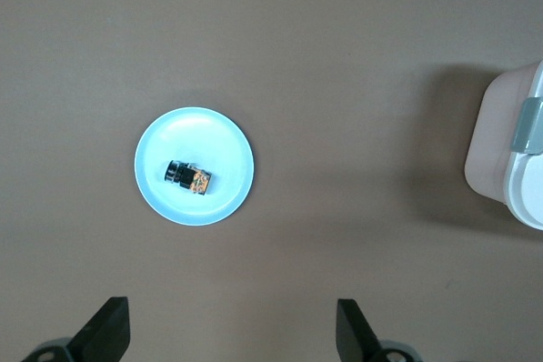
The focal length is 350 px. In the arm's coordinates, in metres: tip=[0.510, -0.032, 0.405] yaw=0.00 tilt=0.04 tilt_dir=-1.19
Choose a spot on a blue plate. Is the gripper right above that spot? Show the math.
Blue plate: at (198, 135)
Going straight down, the gripper lands at: (245, 194)
Error right in the image ≈ -0.071 m
Error up in the image ≈ 0.093 m
Image right, in the arm's axes = (cos(yaw), sin(yaw)) = (cos(0.00), sin(0.00)) = (1.000, 0.000)
Image up, in the arm's axes = (-sin(yaw), cos(yaw)) = (0.000, 1.000)
Move = error right × image right + error up × image up = -0.071 × (1.000, 0.000) + 0.093 × (0.000, 1.000) = (-0.071, 0.093) m
Target = tip + move = (0.510, -0.032) + (-0.071, 0.093) = (0.439, 0.061) m
Length of the move = √((-0.071)² + 0.093²) = 0.117 m
Lined up (within 0.02 m)? 0.117 ≥ 0.02, so no
